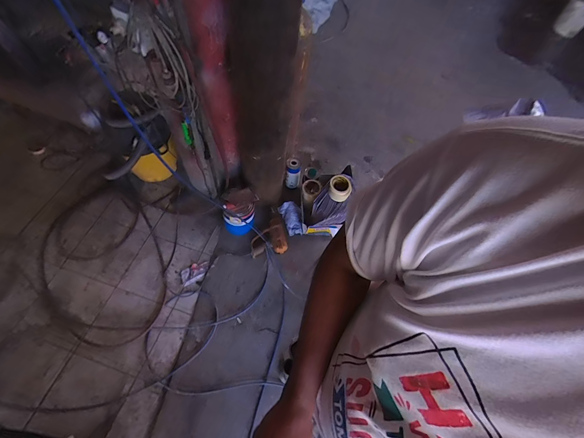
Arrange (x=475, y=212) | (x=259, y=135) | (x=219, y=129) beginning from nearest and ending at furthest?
(x=475, y=212), (x=259, y=135), (x=219, y=129)

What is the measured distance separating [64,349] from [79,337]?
2.67 inches

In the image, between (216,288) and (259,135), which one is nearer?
(259,135)

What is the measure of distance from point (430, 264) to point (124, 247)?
1.676 m

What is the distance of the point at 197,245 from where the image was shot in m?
1.552

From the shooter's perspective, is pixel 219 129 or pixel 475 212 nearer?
pixel 475 212

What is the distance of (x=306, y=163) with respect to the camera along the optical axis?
1921 mm

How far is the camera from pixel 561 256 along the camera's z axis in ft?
0.477

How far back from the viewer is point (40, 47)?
1.324m

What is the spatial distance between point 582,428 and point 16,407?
176.2 cm

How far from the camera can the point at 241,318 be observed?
138.9 cm

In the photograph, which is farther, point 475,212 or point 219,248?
point 219,248

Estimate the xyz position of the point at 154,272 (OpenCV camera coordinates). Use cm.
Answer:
(-70.6, 27.7, 146.7)

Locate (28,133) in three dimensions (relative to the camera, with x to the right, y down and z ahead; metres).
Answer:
(-1.719, -0.559, 1.862)

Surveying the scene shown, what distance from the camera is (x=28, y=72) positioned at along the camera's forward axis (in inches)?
53.19

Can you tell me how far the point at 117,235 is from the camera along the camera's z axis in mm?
1565

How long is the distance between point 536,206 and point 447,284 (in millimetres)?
68

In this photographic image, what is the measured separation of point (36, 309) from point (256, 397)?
3.632ft

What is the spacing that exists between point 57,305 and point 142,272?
390 mm

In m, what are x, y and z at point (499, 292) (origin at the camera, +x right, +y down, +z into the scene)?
(0.122, 0.043, 0.168)

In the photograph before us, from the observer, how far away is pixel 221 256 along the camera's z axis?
4.942 ft

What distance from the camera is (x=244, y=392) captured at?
4.001 ft

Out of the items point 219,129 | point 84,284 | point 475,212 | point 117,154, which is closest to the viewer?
point 475,212
